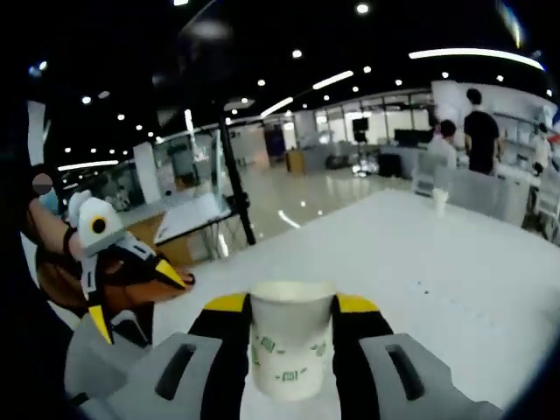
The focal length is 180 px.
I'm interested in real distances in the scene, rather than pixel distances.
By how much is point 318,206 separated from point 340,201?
0.42 meters

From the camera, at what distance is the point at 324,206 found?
9.919 feet

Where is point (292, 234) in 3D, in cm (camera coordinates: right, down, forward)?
(1.2, 7.9, 66.9)

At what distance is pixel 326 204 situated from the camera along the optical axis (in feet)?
10.24

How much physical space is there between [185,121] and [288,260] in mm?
5786

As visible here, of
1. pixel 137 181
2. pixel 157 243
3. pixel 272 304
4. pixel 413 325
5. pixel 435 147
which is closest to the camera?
pixel 272 304

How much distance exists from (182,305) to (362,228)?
61.7 centimetres

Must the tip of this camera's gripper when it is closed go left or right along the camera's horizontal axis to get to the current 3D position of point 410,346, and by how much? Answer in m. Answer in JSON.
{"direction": "right", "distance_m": 0.035}

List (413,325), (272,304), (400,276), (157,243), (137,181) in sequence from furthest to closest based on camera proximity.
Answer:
(137,181)
(157,243)
(400,276)
(413,325)
(272,304)

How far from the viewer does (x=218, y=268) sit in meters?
0.54

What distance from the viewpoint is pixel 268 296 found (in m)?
0.09

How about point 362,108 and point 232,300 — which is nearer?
point 232,300

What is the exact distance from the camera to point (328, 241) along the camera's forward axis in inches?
23.13

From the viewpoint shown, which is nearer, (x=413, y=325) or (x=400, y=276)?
(x=413, y=325)

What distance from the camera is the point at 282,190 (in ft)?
13.95

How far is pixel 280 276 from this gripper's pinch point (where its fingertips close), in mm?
359

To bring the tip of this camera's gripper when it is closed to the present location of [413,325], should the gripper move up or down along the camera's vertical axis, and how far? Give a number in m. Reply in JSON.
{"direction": "down", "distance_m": 0.157}

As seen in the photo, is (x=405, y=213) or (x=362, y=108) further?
(x=362, y=108)

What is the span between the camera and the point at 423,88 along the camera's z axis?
302.8 centimetres

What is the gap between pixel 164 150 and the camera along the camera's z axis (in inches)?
178.39

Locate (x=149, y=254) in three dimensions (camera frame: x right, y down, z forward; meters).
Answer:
(-0.198, 0.058, 0.203)

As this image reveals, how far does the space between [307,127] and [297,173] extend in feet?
4.87

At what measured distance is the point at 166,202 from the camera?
72.08 inches

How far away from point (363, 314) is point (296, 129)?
5681mm

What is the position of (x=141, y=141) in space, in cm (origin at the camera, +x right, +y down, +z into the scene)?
(-461.3, -223.7, 407.8)

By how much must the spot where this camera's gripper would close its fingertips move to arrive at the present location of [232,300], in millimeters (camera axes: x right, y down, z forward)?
(-44, -5, -34)

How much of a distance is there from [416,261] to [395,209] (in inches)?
13.94
